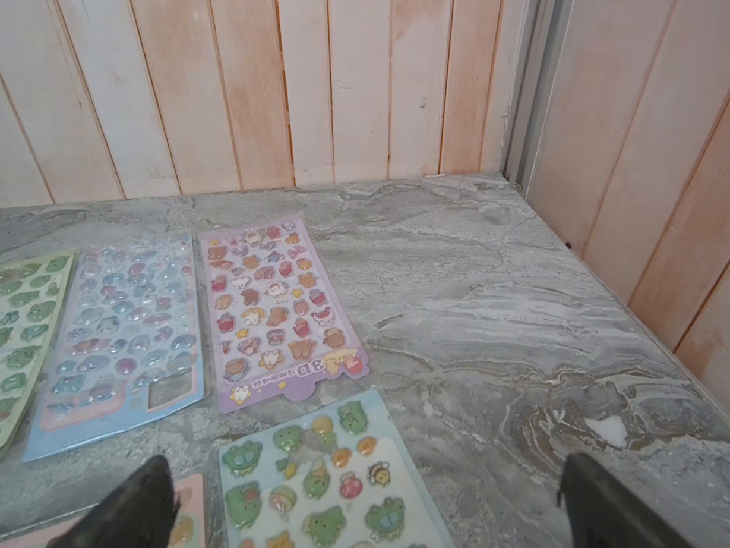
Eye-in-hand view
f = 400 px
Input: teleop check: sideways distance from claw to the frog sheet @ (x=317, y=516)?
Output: Left: 1.1 in.
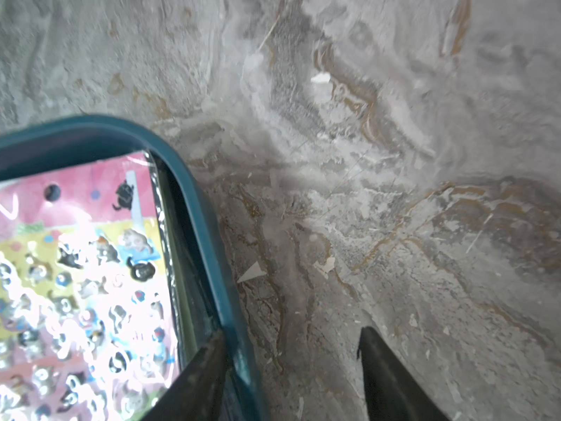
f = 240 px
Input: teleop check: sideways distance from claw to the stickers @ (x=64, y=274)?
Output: Left: 4.4 in.
